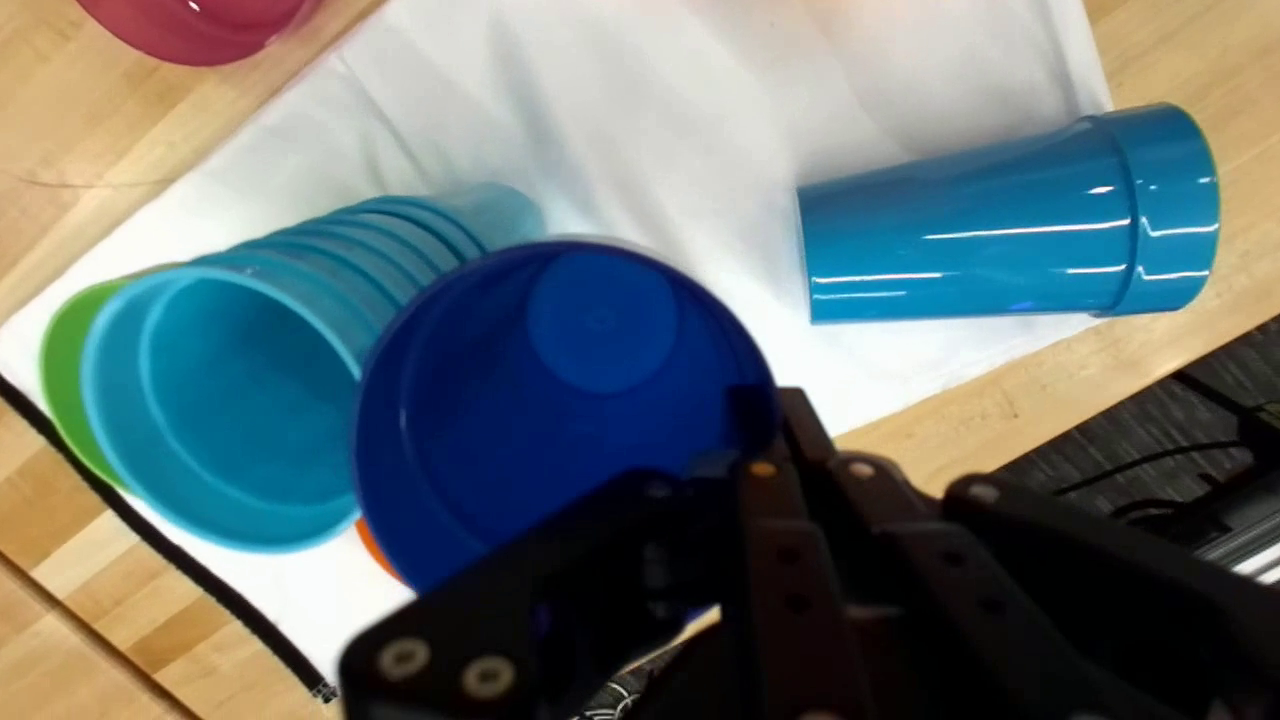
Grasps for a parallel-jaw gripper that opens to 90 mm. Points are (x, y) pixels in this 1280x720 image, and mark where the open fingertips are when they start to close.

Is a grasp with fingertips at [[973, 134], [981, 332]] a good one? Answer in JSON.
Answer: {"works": true}

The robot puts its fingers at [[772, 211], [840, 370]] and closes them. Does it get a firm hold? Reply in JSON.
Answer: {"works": false, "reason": "slips"}

